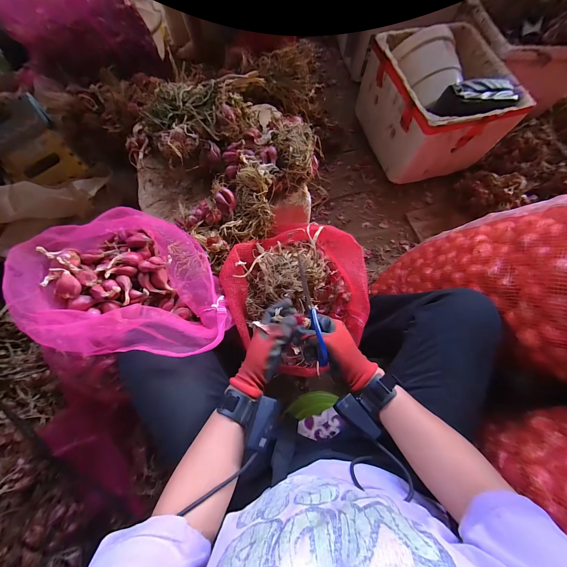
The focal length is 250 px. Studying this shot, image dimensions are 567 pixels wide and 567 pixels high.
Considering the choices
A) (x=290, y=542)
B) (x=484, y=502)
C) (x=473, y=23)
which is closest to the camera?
(x=290, y=542)

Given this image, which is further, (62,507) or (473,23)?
(473,23)

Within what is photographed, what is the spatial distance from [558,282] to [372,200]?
2.724 feet

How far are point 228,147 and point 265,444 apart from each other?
2.109ft

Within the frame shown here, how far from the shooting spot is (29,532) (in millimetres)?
574

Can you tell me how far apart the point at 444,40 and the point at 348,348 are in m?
1.250

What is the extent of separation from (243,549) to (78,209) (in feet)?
3.283

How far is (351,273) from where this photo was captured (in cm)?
54.8

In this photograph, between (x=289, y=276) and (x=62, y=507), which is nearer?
(x=289, y=276)

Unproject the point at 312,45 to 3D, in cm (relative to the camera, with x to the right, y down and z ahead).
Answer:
(17.6, -145.4, 150.4)

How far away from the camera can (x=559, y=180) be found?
1132mm

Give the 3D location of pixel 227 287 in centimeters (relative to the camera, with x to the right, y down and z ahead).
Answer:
(-11.8, 0.9, 52.0)

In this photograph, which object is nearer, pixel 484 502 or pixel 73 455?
pixel 484 502

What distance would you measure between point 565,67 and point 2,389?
2348mm

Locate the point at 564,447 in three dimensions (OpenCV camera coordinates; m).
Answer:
(0.435, 0.253, 0.381)

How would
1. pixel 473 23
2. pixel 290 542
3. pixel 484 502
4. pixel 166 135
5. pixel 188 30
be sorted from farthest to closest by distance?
1. pixel 188 30
2. pixel 473 23
3. pixel 166 135
4. pixel 484 502
5. pixel 290 542

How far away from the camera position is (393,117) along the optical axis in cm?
97.5

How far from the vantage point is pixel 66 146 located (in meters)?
0.834

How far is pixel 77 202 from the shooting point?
765 mm

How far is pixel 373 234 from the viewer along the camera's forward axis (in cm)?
105.3

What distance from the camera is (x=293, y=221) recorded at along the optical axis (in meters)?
0.721

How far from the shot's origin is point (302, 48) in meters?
0.765

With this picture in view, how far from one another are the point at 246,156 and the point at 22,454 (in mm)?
962
